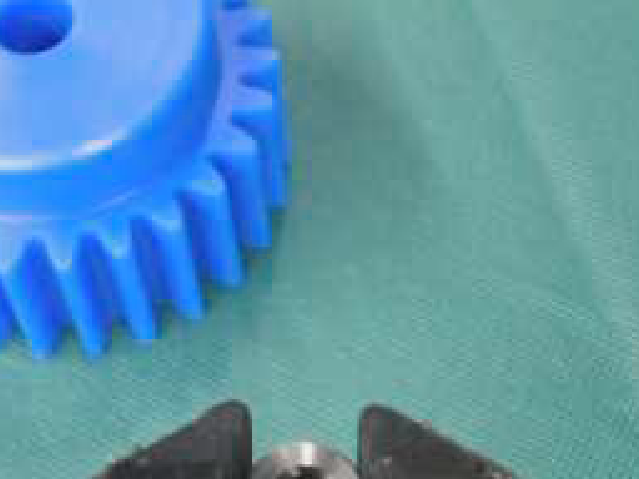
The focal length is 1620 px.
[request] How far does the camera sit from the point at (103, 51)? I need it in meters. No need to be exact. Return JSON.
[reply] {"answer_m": 0.27}
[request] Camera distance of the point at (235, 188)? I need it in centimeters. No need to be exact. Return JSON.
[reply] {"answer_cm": 28}
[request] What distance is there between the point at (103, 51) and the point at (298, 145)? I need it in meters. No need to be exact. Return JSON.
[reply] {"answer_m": 0.06}
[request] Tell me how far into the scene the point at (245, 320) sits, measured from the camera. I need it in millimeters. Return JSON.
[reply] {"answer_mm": 289}
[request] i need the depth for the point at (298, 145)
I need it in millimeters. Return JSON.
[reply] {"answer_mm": 311}
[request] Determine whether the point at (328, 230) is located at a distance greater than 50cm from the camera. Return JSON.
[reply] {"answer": false}
